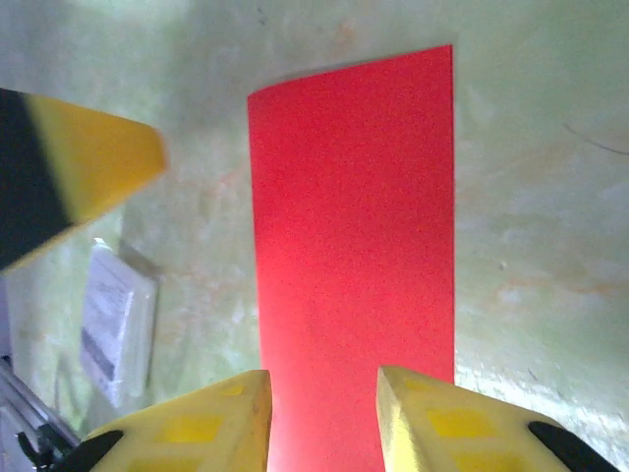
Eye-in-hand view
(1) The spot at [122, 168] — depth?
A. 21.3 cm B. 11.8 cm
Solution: B. 11.8 cm
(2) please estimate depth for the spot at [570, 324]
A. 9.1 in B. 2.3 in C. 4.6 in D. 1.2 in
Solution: C. 4.6 in
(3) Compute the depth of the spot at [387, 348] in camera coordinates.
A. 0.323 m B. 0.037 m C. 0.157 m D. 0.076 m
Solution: C. 0.157 m
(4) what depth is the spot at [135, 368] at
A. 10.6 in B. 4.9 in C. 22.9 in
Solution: A. 10.6 in
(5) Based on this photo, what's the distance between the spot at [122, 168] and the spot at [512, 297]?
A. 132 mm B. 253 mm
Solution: A. 132 mm
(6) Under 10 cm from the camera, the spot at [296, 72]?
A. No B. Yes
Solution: A. No
